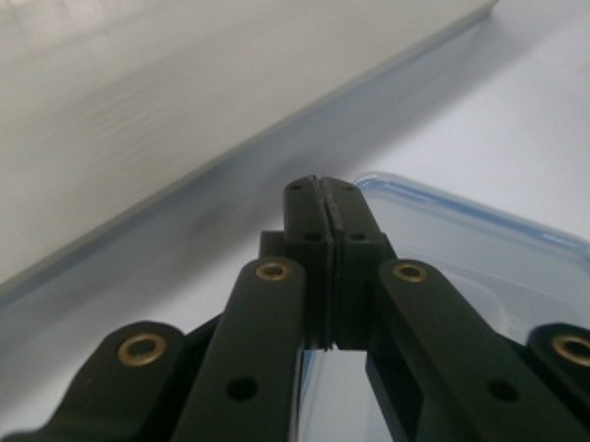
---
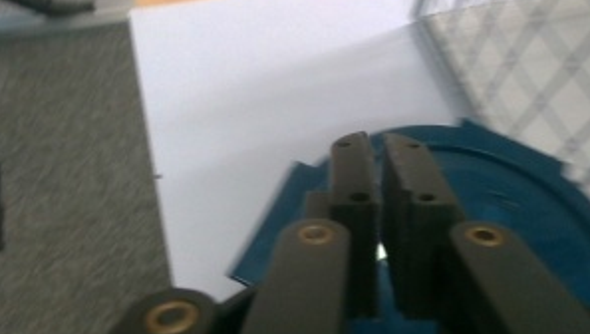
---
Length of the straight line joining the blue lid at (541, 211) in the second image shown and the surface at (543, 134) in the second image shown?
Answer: 9.8 cm.
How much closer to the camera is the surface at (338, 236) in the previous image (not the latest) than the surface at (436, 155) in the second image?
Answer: 7.6 cm.
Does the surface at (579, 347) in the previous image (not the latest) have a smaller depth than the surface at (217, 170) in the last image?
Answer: Yes.
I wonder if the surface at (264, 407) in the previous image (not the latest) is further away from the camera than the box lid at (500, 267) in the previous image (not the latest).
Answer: No.
